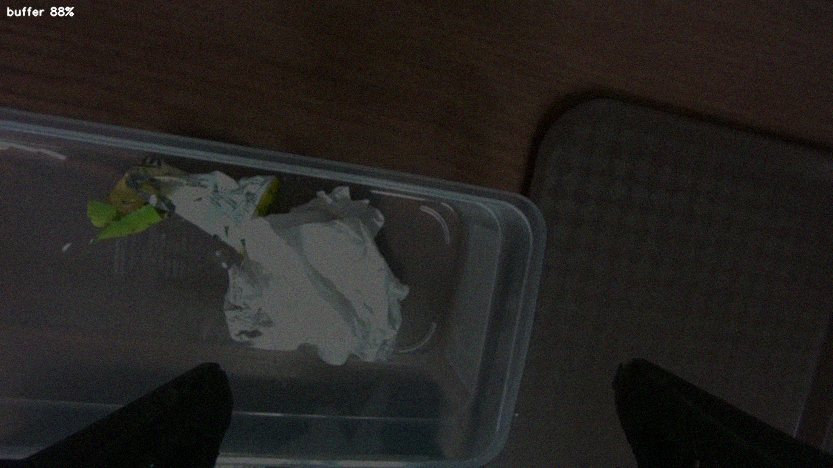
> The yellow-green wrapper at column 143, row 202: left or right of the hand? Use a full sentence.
The yellow-green wrapper at column 143, row 202 is positioned to the gripper's left.
